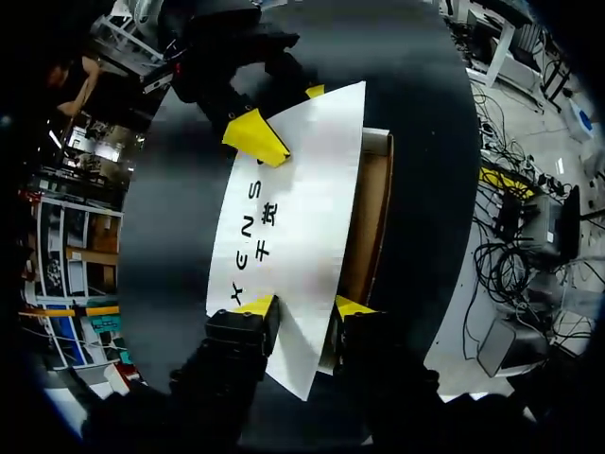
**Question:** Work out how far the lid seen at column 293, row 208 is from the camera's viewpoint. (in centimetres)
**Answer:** It's 12.0 centimetres away.

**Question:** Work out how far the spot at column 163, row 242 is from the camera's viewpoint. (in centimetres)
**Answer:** It's 27.5 centimetres away.

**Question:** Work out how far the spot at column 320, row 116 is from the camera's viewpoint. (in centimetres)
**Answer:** It's 11.0 centimetres away.

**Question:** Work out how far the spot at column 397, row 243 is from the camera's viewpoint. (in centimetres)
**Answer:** It's 15.7 centimetres away.

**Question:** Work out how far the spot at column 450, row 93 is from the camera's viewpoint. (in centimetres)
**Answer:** It's 14.4 centimetres away.

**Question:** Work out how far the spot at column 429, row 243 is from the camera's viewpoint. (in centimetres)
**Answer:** It's 14.7 centimetres away.

